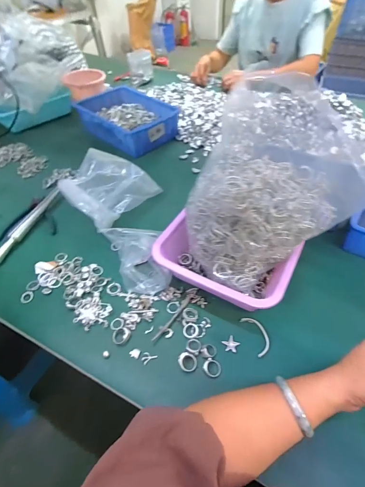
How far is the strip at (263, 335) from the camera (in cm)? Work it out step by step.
Opposite edges: (244, 317), (264, 356)
Real size parallel to the image plane ≈ 7.1 cm
Apparent size = √((264 - 244)² + (356 - 317)²) = 44 px
Focal length ≈ 270 px
Depth = focal length × real size / apparent size = 270 × 7.1 / 44 = 43.6 cm
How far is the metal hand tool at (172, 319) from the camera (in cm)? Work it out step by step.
Opposite edges: (191, 296), (153, 343)
Real size parallel to the image plane ≈ 10.2 cm
Apparent size = √((191 - 153)² + (343 - 296)²) = 60 px
Depth = focal length × real size / apparent size = 270 × 10.2 / 60 = 45.9 cm
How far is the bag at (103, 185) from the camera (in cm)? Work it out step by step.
Opposite edges: (88, 149), (143, 202)
Real size parallel to the image plane ≈ 17.2 cm
Apparent size = √((143 - 88)² + (202 - 149)²) = 76 px
Depth = focal length × real size / apparent size = 270 × 17.2 / 76 = 61.1 cm
